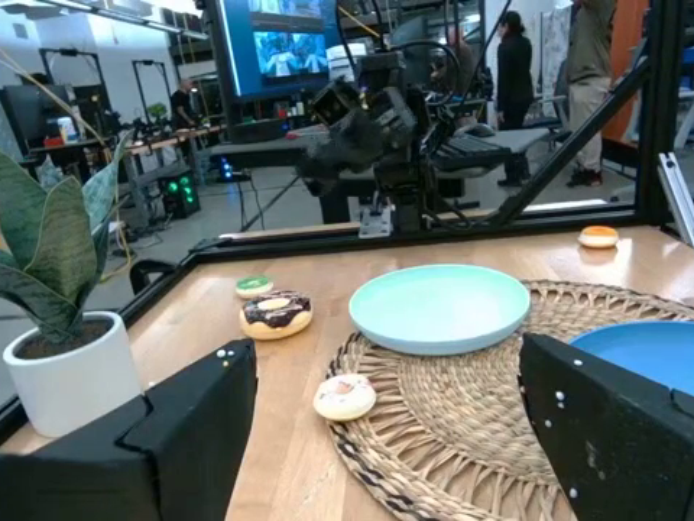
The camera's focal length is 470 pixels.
Let me know the depth of point (662, 162). (Unit: m) Answer in JSON.
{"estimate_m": 0.64}
What depth would a depth sensor at the camera report for point (146, 20)? (Unit: m) Answer in JSON.
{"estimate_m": 4.52}
Farther one, point (300, 38) or point (62, 48)? Answer in JSON.
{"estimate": "point (62, 48)"}
